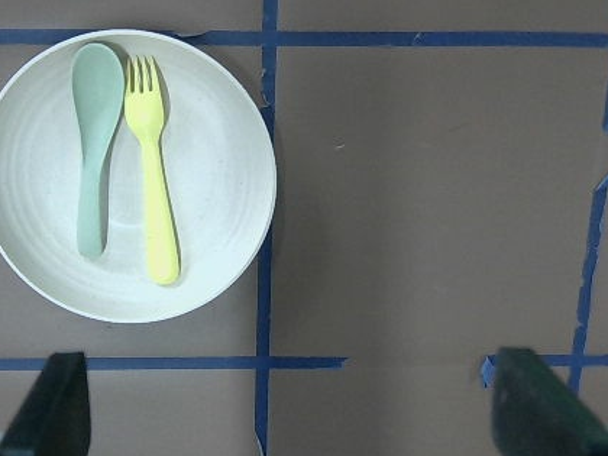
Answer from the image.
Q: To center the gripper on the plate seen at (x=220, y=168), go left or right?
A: Left!
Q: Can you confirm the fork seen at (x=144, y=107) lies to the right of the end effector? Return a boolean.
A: False
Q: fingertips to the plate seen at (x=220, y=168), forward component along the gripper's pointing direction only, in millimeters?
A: Still 315 mm.
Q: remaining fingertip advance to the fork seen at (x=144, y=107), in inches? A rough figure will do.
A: I'd say 12 in.
